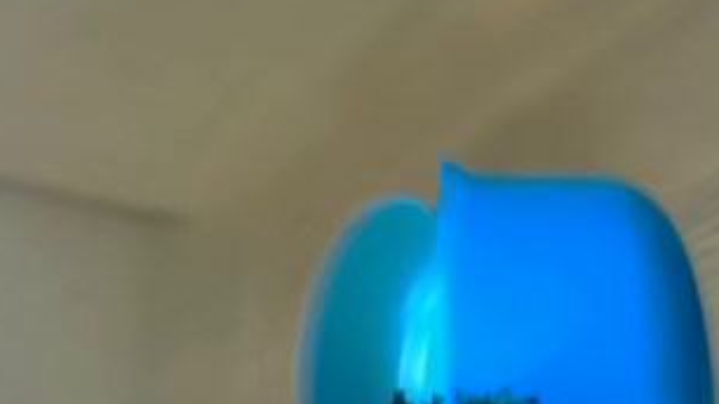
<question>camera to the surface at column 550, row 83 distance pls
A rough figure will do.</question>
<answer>roughly 46 centimeters</answer>
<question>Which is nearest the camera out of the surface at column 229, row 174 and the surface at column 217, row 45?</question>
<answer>the surface at column 217, row 45</answer>
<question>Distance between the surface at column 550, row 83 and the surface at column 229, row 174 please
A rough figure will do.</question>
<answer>roughly 57 centimeters</answer>
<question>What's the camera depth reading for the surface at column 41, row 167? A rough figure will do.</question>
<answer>roughly 96 centimeters</answer>
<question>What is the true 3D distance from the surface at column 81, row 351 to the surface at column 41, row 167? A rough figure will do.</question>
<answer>roughly 24 centimeters</answer>
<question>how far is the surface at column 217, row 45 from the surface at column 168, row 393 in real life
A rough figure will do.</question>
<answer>roughly 48 centimeters</answer>
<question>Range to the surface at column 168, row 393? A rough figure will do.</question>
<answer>roughly 99 centimeters</answer>
